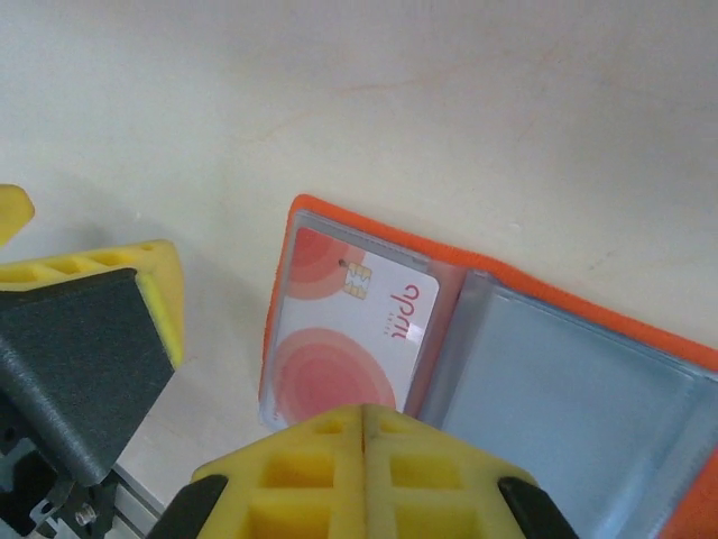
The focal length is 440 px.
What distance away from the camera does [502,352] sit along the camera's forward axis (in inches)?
5.11

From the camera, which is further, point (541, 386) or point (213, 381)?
point (213, 381)

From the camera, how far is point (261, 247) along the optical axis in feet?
0.589

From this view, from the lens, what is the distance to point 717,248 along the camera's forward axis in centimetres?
10.9

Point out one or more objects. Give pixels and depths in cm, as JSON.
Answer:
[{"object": "card holder", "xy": [370, 230], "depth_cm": 15.2}, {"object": "white credit card", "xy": [357, 326], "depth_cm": 15.0}]

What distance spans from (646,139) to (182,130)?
168 millimetres

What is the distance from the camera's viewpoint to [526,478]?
6.4cm

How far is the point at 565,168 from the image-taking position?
122mm

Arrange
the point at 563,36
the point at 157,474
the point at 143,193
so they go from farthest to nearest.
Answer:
the point at 157,474 → the point at 143,193 → the point at 563,36

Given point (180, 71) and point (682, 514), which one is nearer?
point (682, 514)

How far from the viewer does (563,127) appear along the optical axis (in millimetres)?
120

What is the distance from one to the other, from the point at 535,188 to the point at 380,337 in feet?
0.218

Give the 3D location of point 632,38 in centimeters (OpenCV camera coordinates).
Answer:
(6.8, -5.7, 10.9)

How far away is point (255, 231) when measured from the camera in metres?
0.180

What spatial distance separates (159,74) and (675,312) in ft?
0.676

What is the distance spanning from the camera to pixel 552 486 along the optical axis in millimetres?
131

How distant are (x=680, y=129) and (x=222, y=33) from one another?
154mm

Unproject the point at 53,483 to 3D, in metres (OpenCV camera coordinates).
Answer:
(-0.078, 0.055, 0.113)
